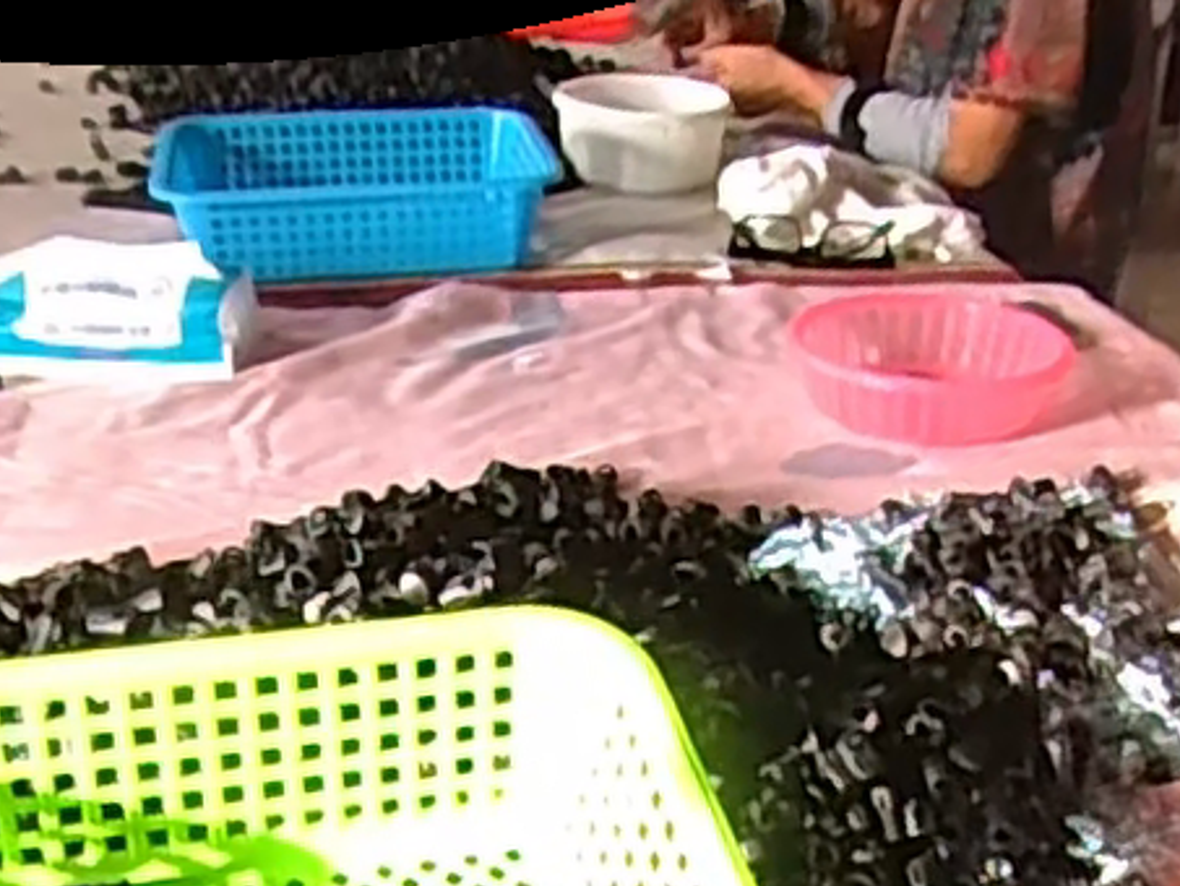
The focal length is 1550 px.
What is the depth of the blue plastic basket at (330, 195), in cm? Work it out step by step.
Endpoints: (147, 193), (562, 180)
Actual size ≈ 33.1 cm
Size in pixels = √((562 − 147)² + (193 − 180)²) = 415 px
Depth = focal length × actual size / size in pixels = 1550 × 33.1 / 415 = 123.6 cm
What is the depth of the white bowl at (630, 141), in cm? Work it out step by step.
Endpoints: (555, 111), (731, 111)
Actual size ≈ 16.6 cm
Size in pixels = 731 − 555 = 176 px
Depth = focal length × actual size / size in pixels = 1550 × 16.6 / 176 = 146.2 cm
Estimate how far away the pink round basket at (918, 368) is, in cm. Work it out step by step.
Endpoints: (798, 364), (1076, 364)
Actual size ≈ 18.0 cm
Size in pixels = 1076 − 798 = 278 px
Depth = focal length × actual size / size in pixels = 1550 × 18.0 / 278 = 100.4 cm
